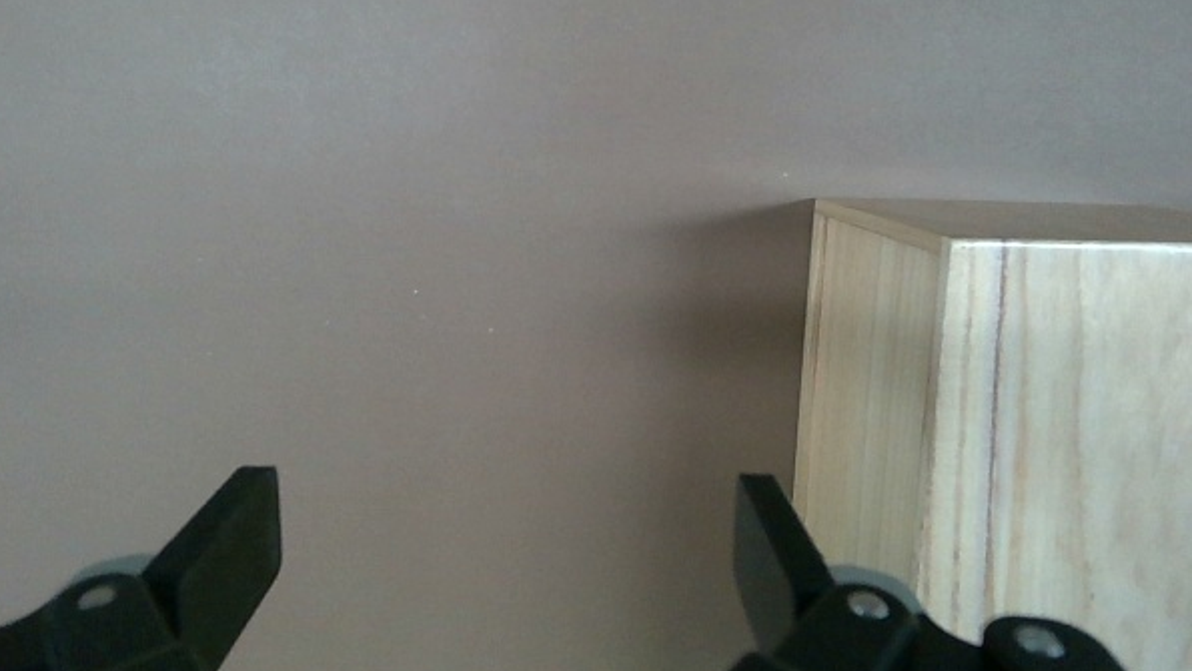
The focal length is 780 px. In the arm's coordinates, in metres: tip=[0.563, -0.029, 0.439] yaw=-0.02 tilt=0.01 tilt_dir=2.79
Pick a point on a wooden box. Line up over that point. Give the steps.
Wooden box: at (994, 451)
Spot straight below the gripper: (547, 254)
Offset right in the picture ≈ 0.237 m
Offset up in the picture ≈ -0.084 m
Picture right, in the arm's axes = (cos(yaw), sin(yaw)) = (cos(-0.02), sin(-0.02)) = (1.000, -0.020)
Picture up, in the arm's axes = (-sin(yaw), cos(yaw)) = (0.020, 1.000)
Move = offset right × picture right + offset up × picture up = 0.237 × (1.000, -0.020) + (-0.084) × (0.020, 1.000) = (0.235, -0.089) m
Goal = tip + move = (0.563, -0.029) + (0.235, -0.089) = (0.798, -0.118) m
Length of the move = √(0.235² + (-0.089)²) = 0.251 m
Lined up already (within 0.02 m)? 0.251 ≥ 0.02, so no
